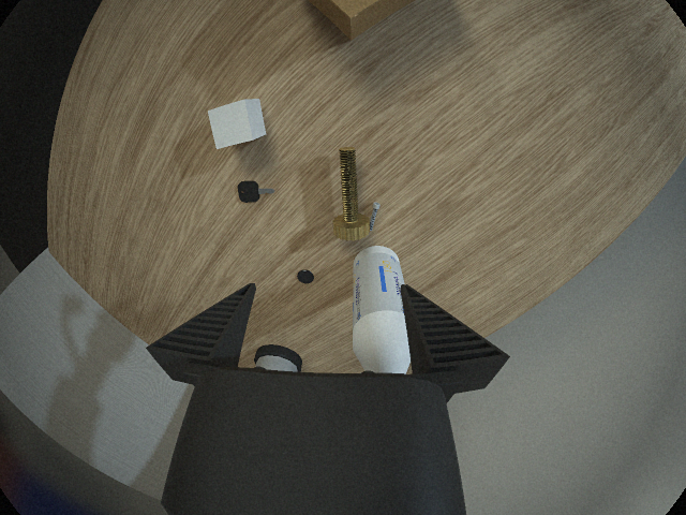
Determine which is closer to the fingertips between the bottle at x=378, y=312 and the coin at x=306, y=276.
bottle

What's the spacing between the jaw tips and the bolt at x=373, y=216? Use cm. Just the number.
16

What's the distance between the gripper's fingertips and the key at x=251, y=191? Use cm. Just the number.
18

